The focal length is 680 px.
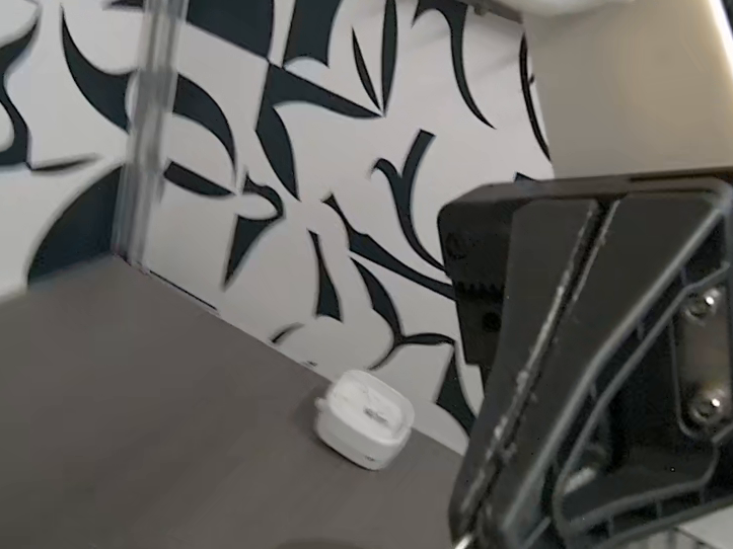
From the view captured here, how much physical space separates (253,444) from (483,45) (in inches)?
17.79

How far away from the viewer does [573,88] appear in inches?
6.22

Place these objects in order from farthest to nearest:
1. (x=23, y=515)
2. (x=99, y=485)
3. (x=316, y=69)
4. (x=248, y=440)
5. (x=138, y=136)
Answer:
1. (x=138, y=136)
2. (x=316, y=69)
3. (x=248, y=440)
4. (x=99, y=485)
5. (x=23, y=515)

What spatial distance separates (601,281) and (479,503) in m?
0.048

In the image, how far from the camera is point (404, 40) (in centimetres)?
74.4

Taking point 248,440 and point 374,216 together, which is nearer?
point 248,440

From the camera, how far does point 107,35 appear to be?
82.0 centimetres

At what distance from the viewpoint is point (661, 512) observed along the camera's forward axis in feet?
0.428

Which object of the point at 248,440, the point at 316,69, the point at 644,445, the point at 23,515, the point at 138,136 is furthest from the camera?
the point at 138,136

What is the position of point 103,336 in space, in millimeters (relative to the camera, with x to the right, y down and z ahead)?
(-289, 64, 782)

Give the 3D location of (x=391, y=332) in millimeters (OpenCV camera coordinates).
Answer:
(36, 66, 846)

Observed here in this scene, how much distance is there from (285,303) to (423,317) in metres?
0.195

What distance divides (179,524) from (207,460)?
77 millimetres

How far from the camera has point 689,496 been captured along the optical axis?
0.136 m

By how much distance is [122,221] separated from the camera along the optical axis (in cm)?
96.0

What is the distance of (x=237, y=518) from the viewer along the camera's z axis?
24.01 inches

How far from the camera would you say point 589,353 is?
114 mm

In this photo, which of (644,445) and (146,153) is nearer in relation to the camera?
(644,445)

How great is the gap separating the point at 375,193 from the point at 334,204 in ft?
0.192

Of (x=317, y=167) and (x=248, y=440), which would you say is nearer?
(x=248, y=440)

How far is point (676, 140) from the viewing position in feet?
0.505

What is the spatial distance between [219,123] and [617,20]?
78.7cm

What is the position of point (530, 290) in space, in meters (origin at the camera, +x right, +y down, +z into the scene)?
(0.033, 0.003, 0.134)
